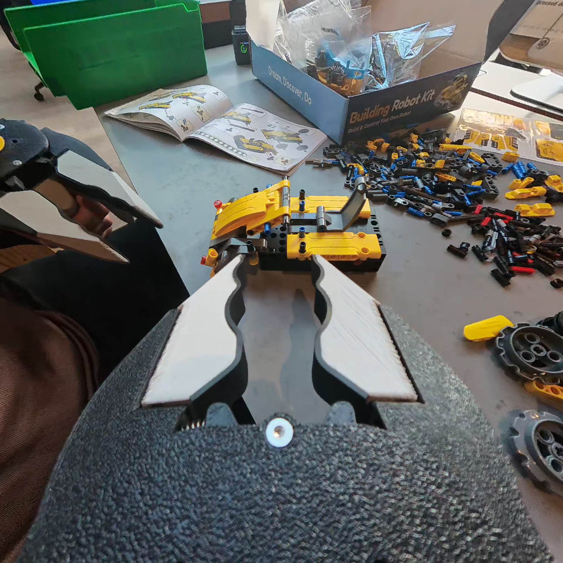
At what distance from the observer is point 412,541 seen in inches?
1.50

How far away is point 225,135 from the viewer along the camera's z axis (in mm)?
336

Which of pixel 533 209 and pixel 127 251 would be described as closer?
pixel 533 209

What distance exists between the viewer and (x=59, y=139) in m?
0.21

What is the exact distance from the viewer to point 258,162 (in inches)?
12.22

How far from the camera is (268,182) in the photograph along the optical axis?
0.29 m

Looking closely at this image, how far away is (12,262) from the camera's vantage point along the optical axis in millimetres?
719

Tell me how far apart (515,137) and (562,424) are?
0.38m

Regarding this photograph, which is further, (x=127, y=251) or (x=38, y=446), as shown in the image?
(x=127, y=251)

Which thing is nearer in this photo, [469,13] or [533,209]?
[533,209]

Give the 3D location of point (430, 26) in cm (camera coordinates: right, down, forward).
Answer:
(24.5, -42.1, 39.0)

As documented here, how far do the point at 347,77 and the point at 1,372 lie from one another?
54.7 centimetres

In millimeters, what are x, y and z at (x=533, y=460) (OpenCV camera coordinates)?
(135, 96, 126)

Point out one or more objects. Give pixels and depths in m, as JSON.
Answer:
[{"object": "green bin", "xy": [112, 52], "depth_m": 0.395}, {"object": "open instruction booklet", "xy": [219, 125], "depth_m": 0.347}, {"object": "open blue kit box", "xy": [350, 88], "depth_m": 0.385}]

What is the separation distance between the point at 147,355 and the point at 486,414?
0.20 meters

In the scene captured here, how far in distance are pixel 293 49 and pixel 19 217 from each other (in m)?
0.44

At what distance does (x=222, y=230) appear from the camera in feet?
0.64

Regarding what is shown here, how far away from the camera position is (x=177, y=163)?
31.9 cm
